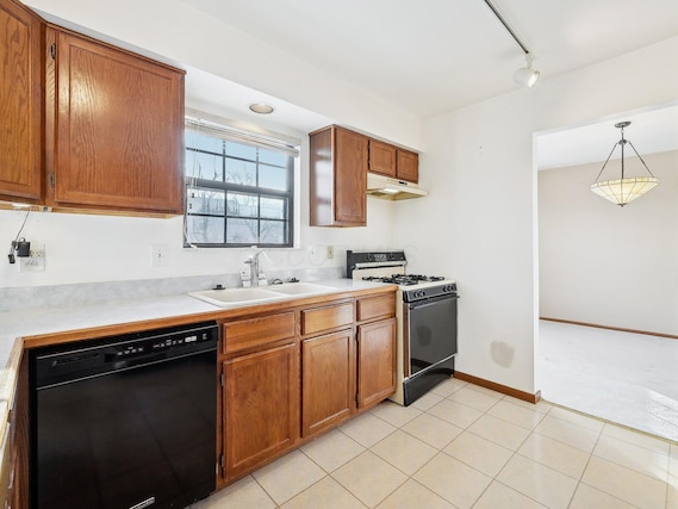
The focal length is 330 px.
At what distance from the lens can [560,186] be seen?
5363 mm

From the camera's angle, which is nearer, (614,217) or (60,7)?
(60,7)

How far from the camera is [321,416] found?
2.14m

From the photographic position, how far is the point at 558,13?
1854 mm

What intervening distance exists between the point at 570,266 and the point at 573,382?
9.48ft

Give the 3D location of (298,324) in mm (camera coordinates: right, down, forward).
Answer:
(-248, 430, 2005)

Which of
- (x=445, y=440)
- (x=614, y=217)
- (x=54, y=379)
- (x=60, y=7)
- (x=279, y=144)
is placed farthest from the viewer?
(x=614, y=217)

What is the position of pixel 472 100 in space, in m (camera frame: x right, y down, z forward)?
(1.20, -1.39, 2.94)

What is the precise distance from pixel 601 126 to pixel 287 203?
11.2 ft

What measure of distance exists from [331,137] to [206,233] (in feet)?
3.99

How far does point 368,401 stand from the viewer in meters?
2.45

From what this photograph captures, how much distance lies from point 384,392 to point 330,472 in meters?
0.83

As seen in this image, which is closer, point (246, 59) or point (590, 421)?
point (246, 59)

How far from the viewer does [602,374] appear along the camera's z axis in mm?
3219

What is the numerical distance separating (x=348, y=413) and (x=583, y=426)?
168 cm

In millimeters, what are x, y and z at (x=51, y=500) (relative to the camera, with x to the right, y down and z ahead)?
(-1063, 908, 1217)

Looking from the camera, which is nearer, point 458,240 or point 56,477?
point 56,477

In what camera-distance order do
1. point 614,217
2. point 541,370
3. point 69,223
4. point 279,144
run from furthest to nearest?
point 614,217 → point 541,370 → point 279,144 → point 69,223

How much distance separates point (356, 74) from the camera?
2522mm

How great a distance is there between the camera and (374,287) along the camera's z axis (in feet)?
8.11

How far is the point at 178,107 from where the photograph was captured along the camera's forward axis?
1.82 m

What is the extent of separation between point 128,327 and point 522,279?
2.77 m

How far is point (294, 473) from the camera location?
1.86 m
